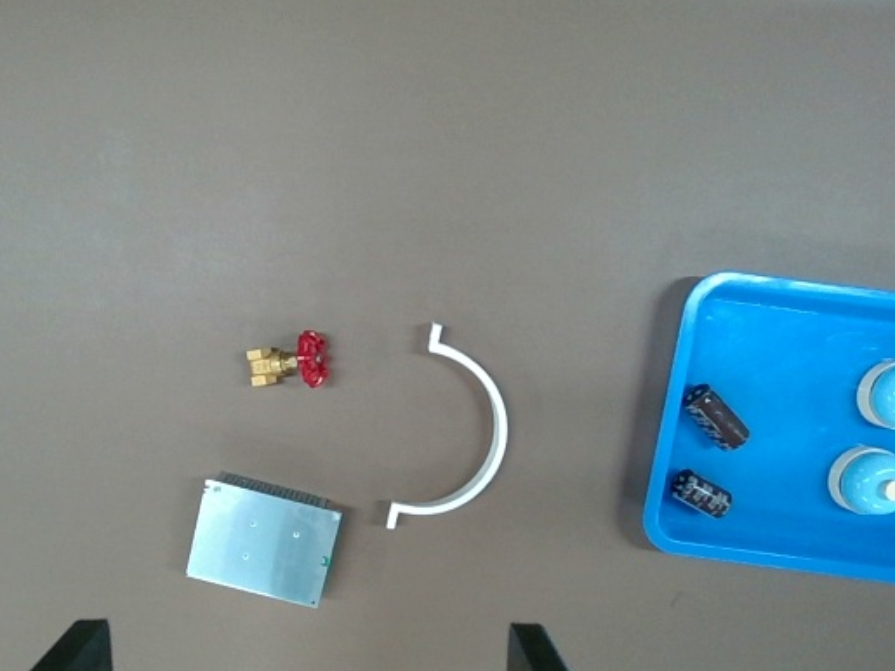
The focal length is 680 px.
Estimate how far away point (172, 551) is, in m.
0.675
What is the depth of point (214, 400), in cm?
65.2
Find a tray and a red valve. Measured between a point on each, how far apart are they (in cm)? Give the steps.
Tray: at (784, 346), depth ~ 62.9 cm
Red valve: at (313, 355), depth ~ 60.5 cm
Offset in the image plane ~ 44.2 cm
Depth offset = 62.9 - 60.5 = 2.4 cm
Distance = sqrt(offset in the image plane**2 + depth offset**2) = sqrt(44.2**2 + 2.4**2) = 44.3 cm
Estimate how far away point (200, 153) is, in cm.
62.0
